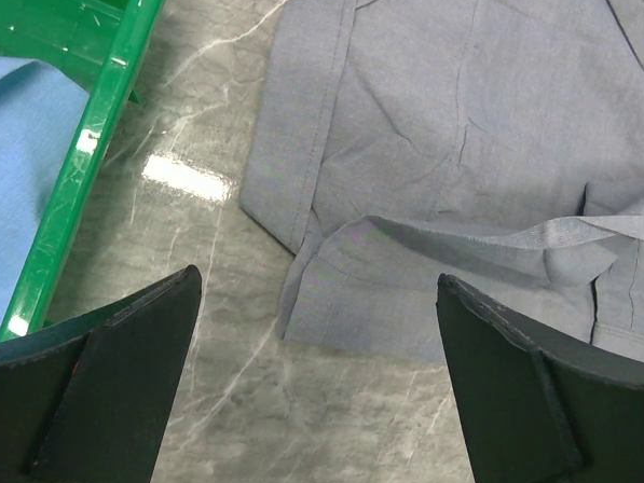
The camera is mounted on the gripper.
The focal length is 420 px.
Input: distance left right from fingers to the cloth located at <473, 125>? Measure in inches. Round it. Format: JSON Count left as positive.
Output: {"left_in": -4}
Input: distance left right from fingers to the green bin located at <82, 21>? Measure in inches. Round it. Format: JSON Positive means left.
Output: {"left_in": 5}
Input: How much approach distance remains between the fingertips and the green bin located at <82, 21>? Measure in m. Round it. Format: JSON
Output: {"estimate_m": 0.15}
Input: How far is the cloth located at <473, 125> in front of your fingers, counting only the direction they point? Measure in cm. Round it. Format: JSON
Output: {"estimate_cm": 16}
